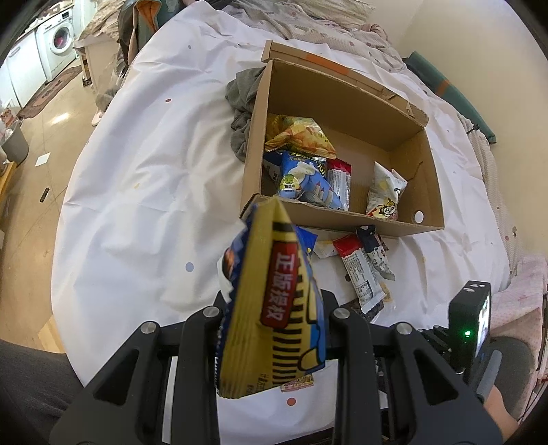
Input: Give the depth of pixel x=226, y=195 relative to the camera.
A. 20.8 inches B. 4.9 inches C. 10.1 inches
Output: C
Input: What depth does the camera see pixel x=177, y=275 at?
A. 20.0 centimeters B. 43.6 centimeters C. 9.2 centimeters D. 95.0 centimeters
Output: A
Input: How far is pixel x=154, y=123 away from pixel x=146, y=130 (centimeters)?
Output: 1.8 centimeters
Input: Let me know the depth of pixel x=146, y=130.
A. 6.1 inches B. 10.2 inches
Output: B
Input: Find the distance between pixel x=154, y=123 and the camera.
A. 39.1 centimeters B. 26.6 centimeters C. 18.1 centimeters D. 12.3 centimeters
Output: B
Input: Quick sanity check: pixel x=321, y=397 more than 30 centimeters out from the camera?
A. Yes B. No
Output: B
